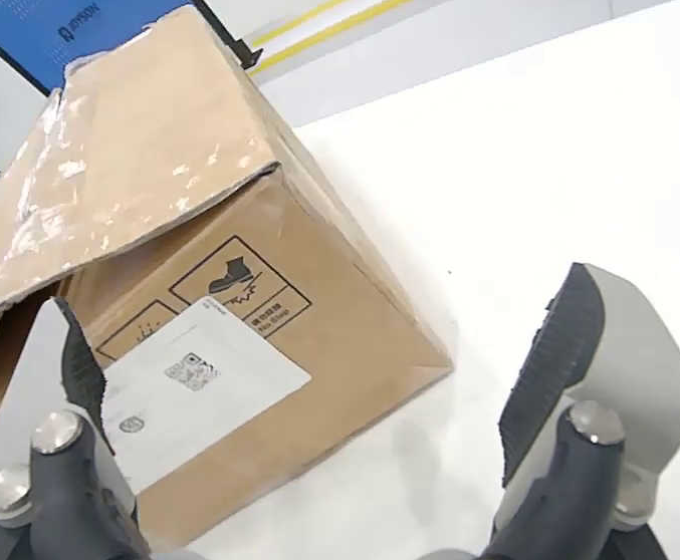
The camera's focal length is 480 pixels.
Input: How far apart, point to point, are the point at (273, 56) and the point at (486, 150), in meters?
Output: Close to 2.220 meters.
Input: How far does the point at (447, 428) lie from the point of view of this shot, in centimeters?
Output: It's 26.0 centimeters away.
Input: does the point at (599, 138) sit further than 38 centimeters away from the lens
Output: No.
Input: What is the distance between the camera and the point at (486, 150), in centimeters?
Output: Approximately 34.3 centimeters.
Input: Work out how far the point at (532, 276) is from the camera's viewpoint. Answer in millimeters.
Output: Maybe 274 millimeters.
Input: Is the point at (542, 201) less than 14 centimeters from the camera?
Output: No.
